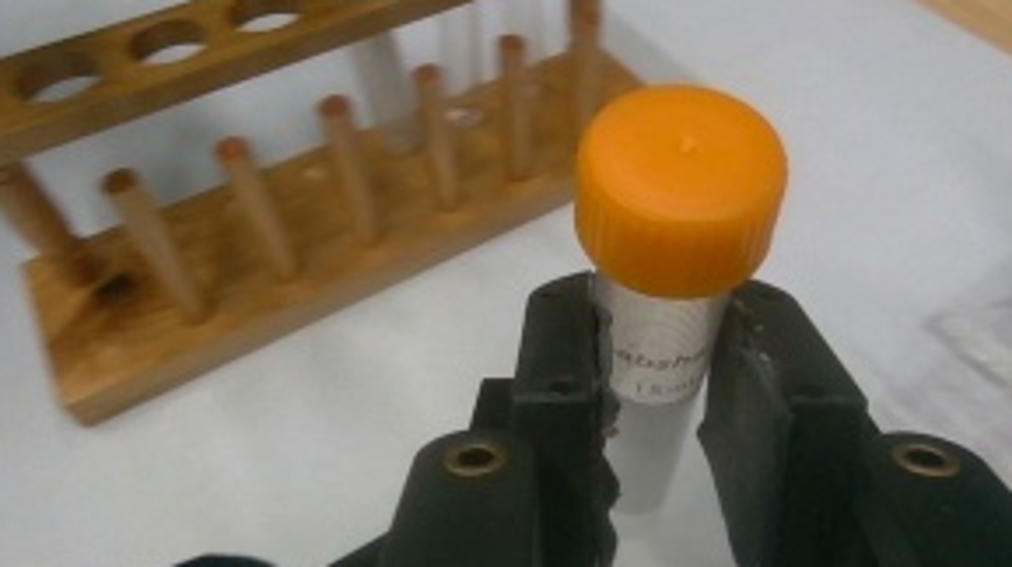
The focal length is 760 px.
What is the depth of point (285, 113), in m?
0.33
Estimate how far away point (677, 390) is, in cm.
9.0
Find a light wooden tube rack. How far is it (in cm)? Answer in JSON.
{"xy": [166, 292], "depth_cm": 23.3}
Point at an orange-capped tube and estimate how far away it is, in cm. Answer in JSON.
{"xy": [681, 166], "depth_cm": 6.1}
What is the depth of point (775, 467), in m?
0.07
